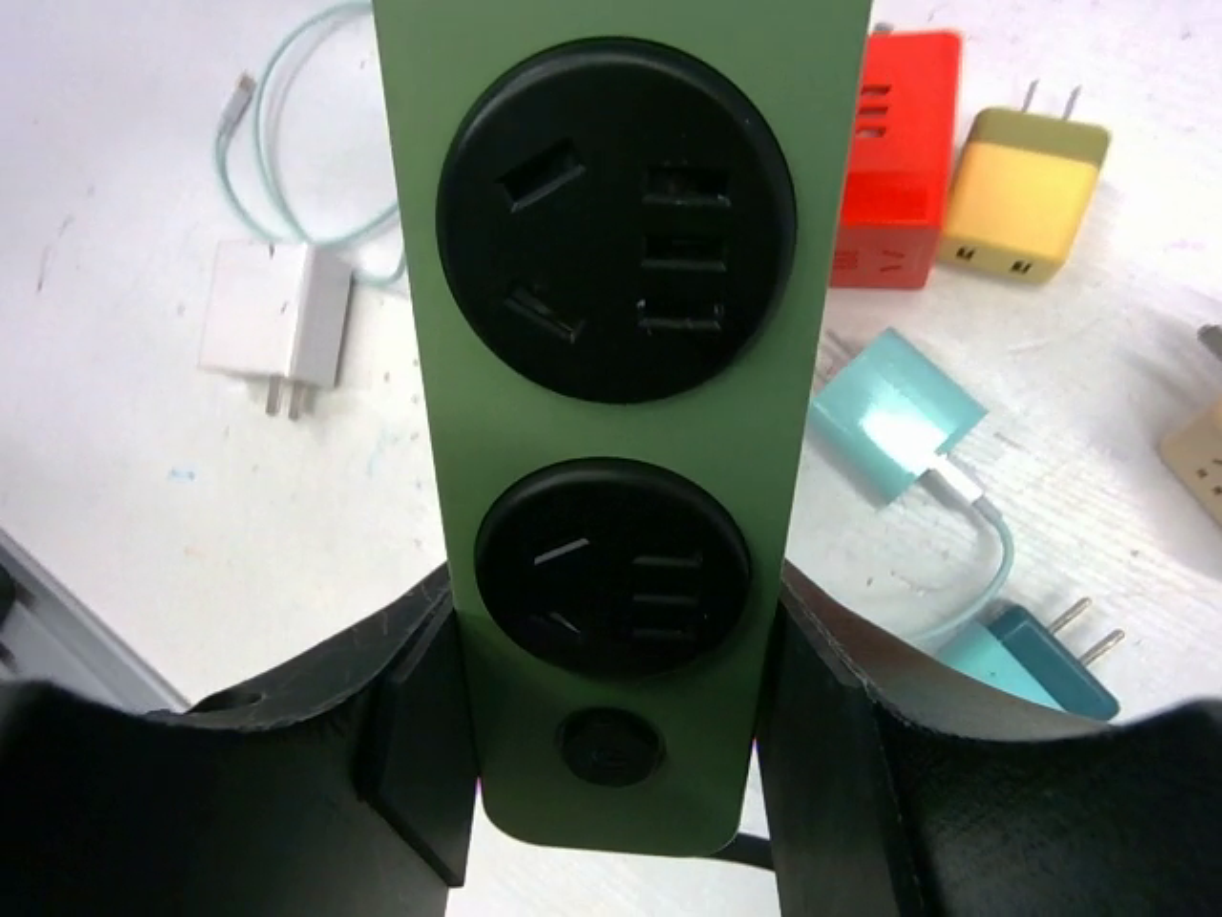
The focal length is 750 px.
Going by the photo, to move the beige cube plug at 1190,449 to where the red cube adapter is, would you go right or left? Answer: left
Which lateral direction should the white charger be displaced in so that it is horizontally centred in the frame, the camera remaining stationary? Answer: right
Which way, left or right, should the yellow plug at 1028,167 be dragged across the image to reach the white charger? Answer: left
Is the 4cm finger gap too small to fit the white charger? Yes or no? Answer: Yes.
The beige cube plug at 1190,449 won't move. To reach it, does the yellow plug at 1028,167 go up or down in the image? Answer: down
